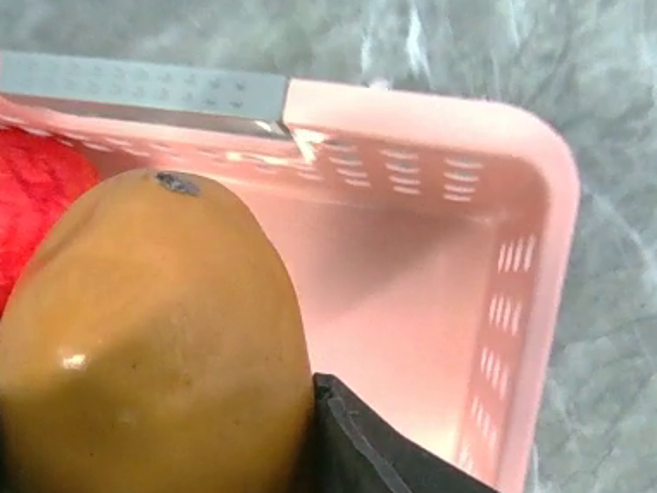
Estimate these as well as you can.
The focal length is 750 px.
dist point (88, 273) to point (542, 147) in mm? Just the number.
102

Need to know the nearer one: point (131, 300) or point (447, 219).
point (131, 300)

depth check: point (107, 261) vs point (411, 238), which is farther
point (411, 238)

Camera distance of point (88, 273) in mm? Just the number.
110

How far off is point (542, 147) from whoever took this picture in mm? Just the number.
168

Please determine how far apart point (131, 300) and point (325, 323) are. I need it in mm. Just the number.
150

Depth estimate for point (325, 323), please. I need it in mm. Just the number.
254

